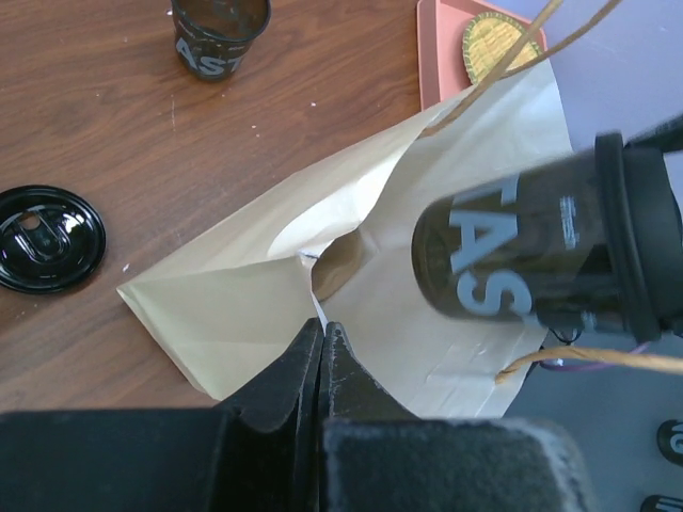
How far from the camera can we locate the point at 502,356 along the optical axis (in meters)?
0.217

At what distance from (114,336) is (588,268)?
0.368 m

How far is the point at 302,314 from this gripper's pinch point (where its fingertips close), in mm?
12

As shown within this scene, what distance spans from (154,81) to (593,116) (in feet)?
2.191

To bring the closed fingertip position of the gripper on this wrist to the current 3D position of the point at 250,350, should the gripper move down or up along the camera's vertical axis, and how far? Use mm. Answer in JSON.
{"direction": "down", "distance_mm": 21}

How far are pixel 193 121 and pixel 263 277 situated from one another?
13.06 inches

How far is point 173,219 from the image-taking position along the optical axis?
0.403 metres

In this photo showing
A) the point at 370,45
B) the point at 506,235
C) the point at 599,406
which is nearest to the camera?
the point at 506,235

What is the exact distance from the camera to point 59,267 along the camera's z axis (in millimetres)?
344

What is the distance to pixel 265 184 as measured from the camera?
450 mm

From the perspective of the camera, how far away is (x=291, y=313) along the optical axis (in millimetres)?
160

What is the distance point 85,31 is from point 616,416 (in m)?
0.834

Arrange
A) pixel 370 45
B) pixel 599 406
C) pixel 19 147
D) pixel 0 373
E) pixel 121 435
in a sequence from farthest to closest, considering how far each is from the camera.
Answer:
pixel 599 406 → pixel 370 45 → pixel 19 147 → pixel 0 373 → pixel 121 435

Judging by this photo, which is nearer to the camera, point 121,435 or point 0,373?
point 121,435

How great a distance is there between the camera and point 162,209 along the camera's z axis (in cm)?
39.9

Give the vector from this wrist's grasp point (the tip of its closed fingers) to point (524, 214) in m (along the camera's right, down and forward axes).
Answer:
(0.080, -0.043, 0.022)

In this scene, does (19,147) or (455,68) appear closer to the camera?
(19,147)

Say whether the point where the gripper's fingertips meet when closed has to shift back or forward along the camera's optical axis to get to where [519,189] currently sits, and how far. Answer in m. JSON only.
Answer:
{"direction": "forward", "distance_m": 0.029}

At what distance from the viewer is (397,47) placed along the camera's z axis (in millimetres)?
572

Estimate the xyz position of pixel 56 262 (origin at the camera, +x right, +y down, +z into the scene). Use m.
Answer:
(-0.245, 0.003, 0.344)

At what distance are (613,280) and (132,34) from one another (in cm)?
47.4

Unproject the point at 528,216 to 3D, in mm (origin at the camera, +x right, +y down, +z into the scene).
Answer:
(73, -18, 169)

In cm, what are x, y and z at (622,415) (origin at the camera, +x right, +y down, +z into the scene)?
(42.0, 23.9, 62.9)

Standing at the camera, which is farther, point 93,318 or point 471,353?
point 93,318

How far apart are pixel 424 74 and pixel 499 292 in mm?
476

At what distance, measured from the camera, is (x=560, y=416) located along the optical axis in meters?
0.574

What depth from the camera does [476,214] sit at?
188 mm
